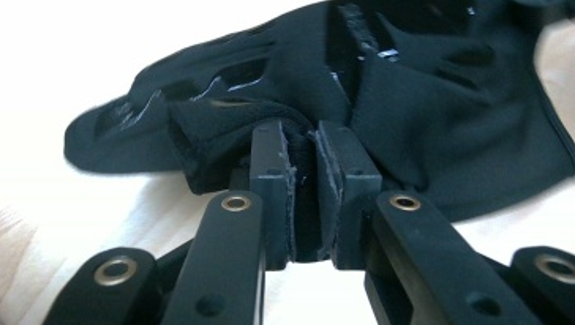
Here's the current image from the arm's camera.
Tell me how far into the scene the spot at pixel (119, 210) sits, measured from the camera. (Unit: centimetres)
About 16.2cm
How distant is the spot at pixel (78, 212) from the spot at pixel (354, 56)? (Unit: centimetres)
About 14.3cm
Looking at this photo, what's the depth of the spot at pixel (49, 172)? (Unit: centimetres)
About 16.2cm
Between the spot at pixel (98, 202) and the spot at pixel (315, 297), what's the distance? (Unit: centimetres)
About 11.4cm
